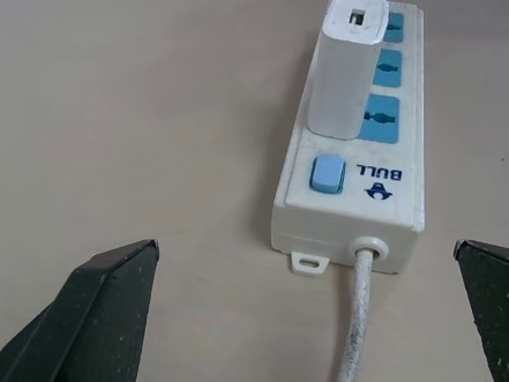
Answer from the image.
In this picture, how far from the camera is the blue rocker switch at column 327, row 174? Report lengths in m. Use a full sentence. Seen from the camera, the blue rocker switch at column 327, row 174 lies at a depth of 0.175m.
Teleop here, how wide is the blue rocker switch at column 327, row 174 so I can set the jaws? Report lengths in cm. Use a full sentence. In reality, the blue rocker switch at column 327, row 174 is 1.2cm wide.
